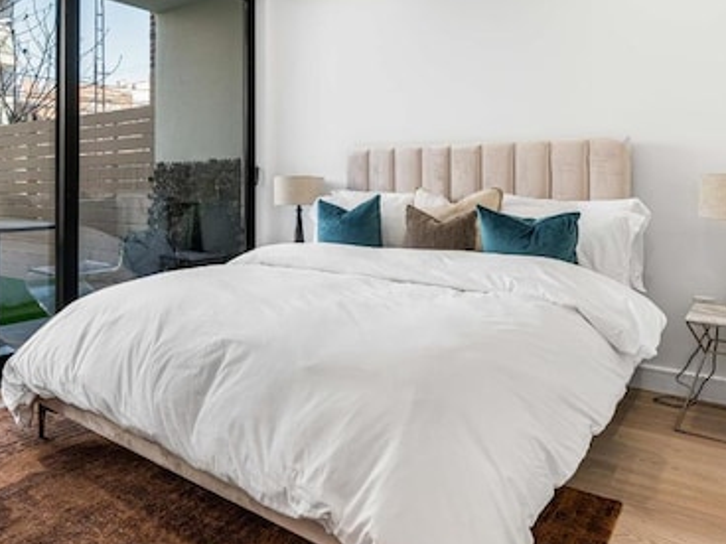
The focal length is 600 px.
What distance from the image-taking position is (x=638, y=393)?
3.38 metres

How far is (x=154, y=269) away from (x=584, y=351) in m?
2.80

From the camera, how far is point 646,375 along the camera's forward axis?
11.2ft

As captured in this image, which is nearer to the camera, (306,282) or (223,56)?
(306,282)

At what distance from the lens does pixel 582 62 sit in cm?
341

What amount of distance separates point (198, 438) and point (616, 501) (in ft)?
4.75

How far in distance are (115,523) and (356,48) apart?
11.0 ft

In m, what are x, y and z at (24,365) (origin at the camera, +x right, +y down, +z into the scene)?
(-1.30, 0.36, 2.13)

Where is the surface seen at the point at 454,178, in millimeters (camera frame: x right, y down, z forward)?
(514, -562, 3635)

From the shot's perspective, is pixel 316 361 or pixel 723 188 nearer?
pixel 316 361

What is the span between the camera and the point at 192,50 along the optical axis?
3.99 meters

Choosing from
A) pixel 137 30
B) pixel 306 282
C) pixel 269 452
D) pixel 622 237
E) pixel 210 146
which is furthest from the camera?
pixel 210 146

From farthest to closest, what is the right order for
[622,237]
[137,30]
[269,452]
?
[137,30], [622,237], [269,452]

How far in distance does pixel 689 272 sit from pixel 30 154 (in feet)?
11.3

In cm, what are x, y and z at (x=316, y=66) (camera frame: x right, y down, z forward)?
(-35, -152, 428)

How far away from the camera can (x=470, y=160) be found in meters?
3.59

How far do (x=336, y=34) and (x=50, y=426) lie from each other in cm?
315

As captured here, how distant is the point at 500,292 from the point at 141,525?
4.92 feet

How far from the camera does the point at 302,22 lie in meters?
4.31

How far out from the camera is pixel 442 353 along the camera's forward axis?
5.10 feet

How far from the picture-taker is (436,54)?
3807 millimetres

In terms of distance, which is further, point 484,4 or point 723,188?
point 484,4

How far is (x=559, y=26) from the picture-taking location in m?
3.45
